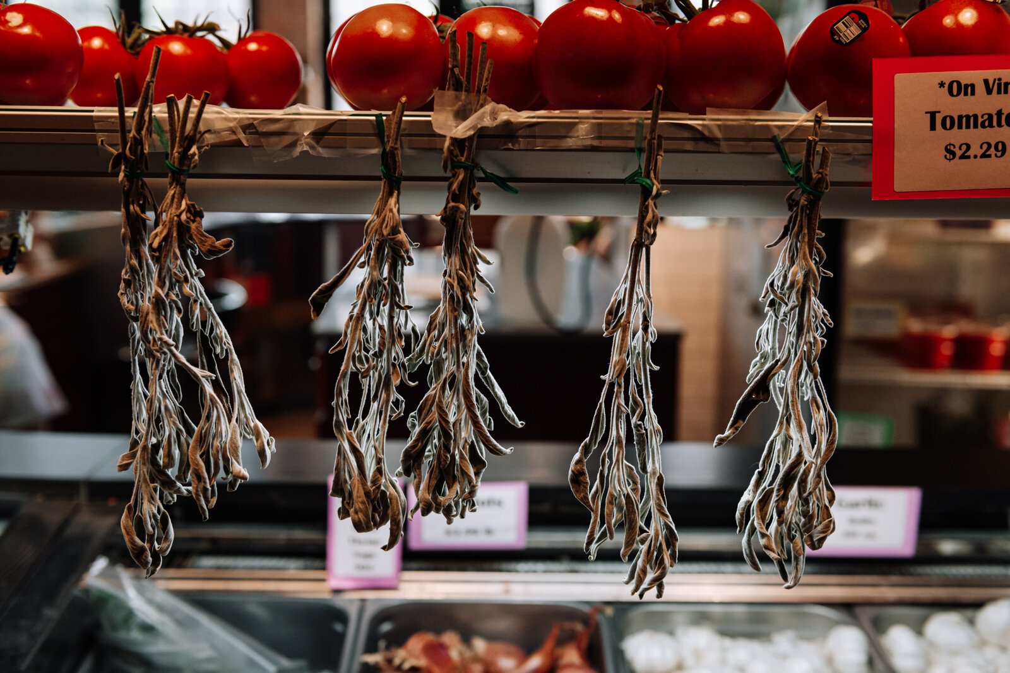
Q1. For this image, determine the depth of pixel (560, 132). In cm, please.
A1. 67.6

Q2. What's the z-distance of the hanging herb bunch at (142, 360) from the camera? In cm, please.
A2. 69.6

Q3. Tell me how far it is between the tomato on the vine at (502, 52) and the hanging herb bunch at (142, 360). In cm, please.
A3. 26.8

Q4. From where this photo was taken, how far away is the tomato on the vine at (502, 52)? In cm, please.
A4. 72.4

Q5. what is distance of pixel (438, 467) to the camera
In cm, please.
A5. 67.3

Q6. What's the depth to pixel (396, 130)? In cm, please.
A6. 65.2

